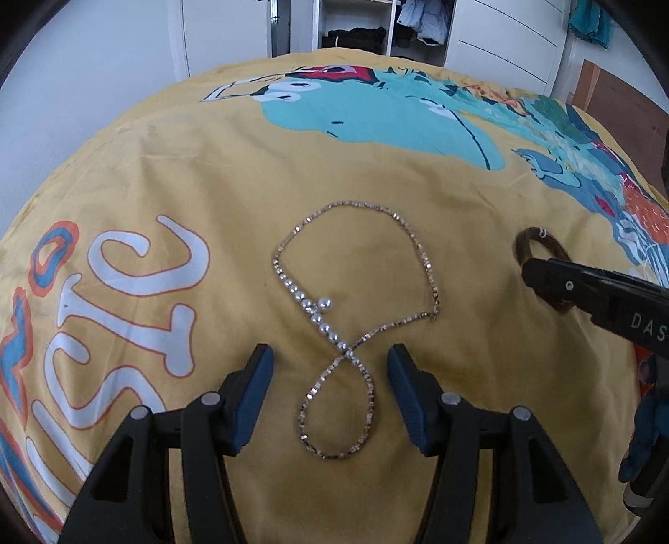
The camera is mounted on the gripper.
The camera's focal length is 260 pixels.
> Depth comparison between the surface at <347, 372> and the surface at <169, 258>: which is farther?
surface at <169, 258>
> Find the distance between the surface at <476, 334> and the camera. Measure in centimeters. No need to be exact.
12
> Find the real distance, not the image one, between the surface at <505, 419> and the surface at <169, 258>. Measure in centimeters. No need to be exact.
18
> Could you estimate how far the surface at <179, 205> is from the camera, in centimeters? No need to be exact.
15
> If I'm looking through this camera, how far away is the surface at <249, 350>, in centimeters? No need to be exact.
11
